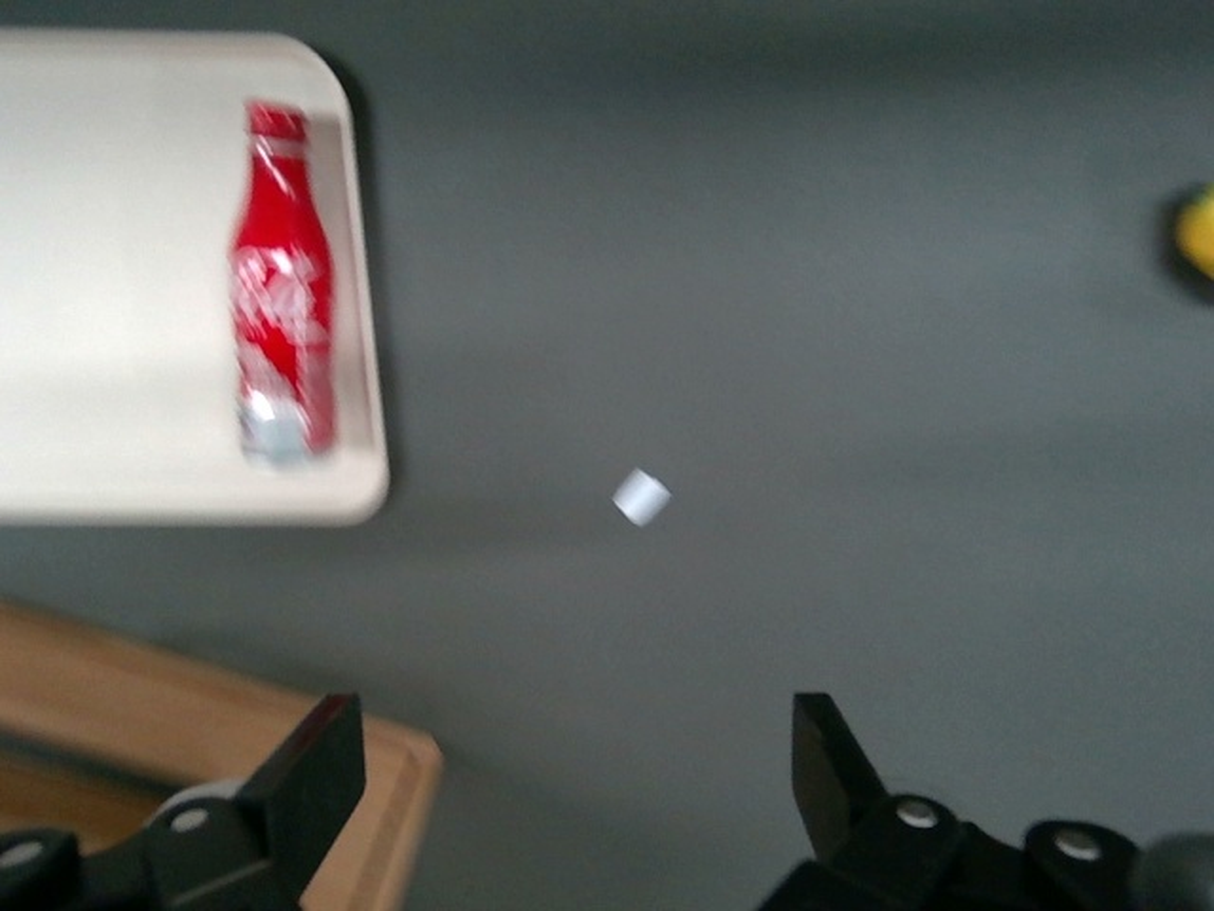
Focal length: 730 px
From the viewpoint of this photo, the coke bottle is 36.9cm away.
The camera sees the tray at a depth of 39.4cm.
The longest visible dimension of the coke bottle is 18.5cm.
